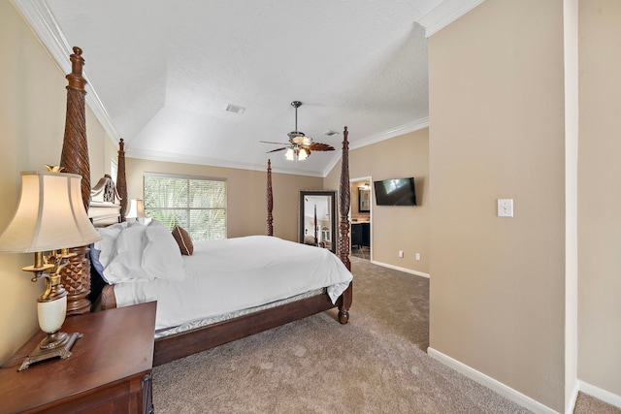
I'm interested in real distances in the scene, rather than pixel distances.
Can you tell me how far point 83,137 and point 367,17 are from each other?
227 cm

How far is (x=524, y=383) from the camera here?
5.05ft

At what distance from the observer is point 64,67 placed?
1660mm

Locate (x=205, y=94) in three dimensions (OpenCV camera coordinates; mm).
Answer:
(-1499, -1603, 3400)

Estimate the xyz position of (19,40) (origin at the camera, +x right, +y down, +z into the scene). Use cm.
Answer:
(-144, -83, 119)

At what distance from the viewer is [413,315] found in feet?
9.27

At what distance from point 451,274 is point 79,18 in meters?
3.18

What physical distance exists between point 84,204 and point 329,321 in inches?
94.4

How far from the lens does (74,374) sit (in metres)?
0.83

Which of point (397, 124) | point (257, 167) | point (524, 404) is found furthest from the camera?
point (257, 167)

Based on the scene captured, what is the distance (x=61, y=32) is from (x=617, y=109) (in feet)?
11.7

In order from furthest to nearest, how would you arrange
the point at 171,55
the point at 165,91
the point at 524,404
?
1. the point at 165,91
2. the point at 171,55
3. the point at 524,404

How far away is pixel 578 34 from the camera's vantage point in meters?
1.62

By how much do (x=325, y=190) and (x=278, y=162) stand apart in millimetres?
1609

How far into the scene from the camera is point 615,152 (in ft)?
5.02

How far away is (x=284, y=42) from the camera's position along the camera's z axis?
2.35 meters

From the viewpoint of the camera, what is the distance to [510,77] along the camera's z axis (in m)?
1.59

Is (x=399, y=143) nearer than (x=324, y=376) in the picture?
No

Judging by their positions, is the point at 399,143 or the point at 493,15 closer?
the point at 493,15

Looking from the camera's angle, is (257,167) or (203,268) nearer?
(203,268)

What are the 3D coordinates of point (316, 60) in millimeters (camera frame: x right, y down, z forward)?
(70, -1636, 2666)

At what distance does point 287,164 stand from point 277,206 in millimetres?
1135

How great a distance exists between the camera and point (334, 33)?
7.34 ft
